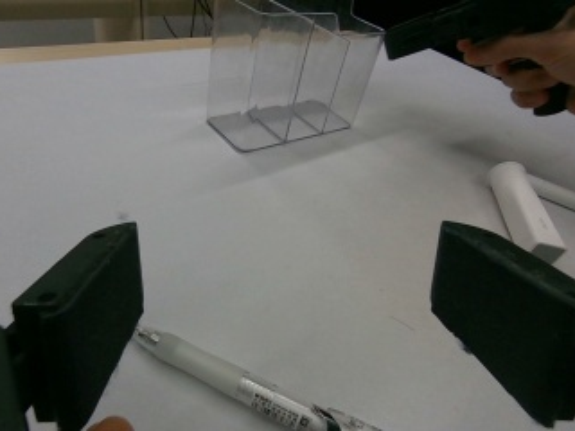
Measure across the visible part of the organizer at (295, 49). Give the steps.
True span ≈ 13.2 cm
Edges: (209, 75), (369, 75)
Span in pixels = 369 - 209 = 160 px
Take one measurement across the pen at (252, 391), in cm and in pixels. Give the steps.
True span ≈ 1.1 cm
Edges: (246, 405), (258, 379)
Span in pixels = sqrt((258 - 246)^2 + (405 - 379)^2) = 29 px
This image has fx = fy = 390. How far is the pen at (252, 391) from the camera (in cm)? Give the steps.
Depth = focal length * true span / span in pixels = 390 * 1.1 / 29 = 14.8 cm
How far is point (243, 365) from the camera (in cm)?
17.2
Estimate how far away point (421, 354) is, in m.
0.190
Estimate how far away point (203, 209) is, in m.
0.246
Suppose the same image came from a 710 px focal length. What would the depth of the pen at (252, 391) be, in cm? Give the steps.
Depth = focal length * true span / span in pixels = 710 * 1.1 / 29 = 26.9 cm
